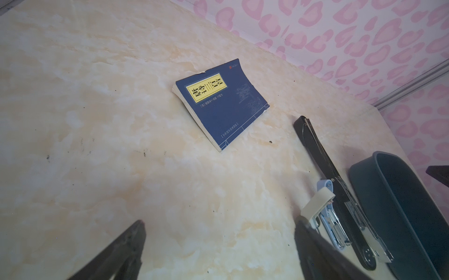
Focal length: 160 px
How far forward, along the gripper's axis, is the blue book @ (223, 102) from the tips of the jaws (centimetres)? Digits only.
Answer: 23.7
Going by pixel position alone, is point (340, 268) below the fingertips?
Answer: yes
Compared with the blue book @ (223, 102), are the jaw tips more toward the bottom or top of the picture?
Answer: bottom
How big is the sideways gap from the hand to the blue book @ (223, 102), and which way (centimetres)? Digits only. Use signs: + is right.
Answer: +1.3
